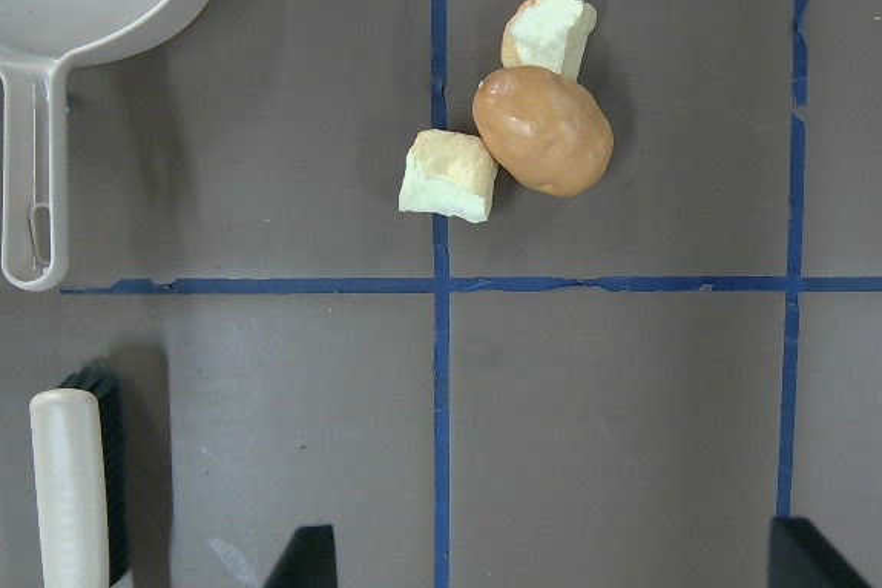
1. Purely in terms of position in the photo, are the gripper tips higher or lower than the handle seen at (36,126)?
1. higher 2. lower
2
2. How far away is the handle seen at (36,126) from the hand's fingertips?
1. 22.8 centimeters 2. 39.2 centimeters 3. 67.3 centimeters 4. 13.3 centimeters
2
